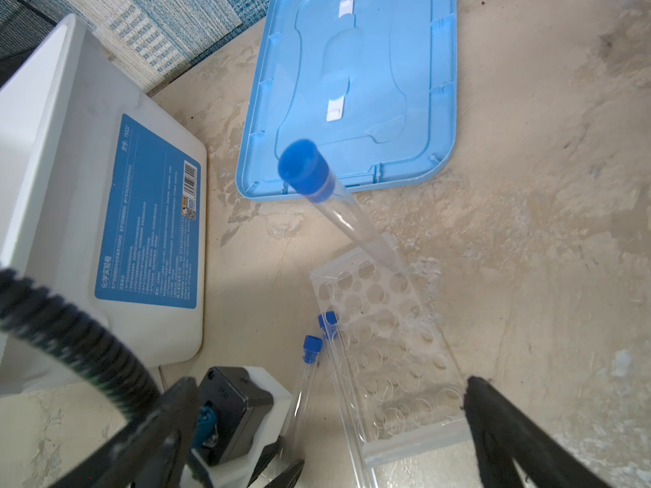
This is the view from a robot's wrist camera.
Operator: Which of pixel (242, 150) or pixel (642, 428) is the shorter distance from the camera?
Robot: Pixel (642, 428)
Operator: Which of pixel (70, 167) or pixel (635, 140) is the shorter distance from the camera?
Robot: Pixel (635, 140)
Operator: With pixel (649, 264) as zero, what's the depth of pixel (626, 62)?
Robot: 3.0 cm
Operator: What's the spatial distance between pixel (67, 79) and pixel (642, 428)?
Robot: 45.9 cm
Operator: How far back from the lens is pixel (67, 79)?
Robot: 23.2 cm
